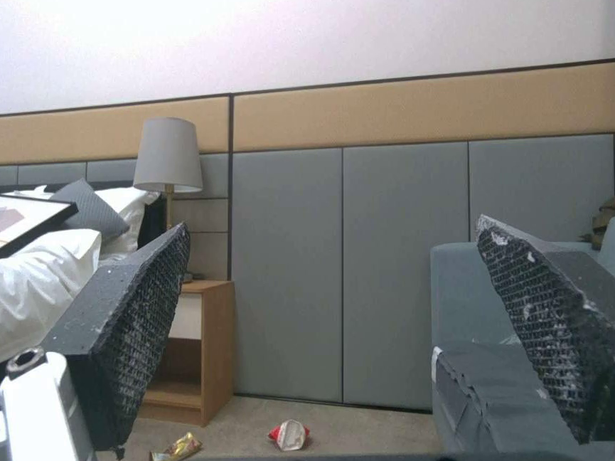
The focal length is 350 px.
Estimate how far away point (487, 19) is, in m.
1.502
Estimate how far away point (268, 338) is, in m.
1.598
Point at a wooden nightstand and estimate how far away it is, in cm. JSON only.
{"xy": [193, 385], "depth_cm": 146.8}
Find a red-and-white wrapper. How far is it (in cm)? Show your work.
Pixel: (289, 435)
Edges: (278, 446), (302, 424)
Apparent size = sqrt((302 - 278)^2 + (446 - 424)^2) = 33 px
Real size: about 11.7 cm
Depth = focal length * real size / apparent size = 350 * 11.7 / 33 = 124.1 cm
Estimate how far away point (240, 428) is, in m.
1.315
